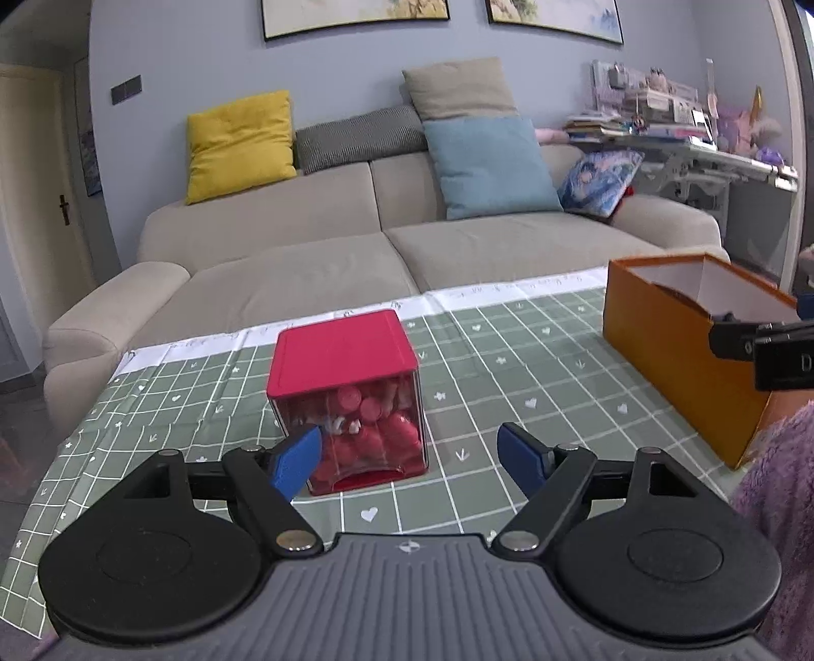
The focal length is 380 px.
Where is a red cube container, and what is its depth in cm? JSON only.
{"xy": [346, 375], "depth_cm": 28.1}
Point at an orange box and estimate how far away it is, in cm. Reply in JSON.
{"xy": [662, 304], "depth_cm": 34.8}
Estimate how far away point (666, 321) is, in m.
0.345
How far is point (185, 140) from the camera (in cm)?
126.7
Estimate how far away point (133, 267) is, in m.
1.099
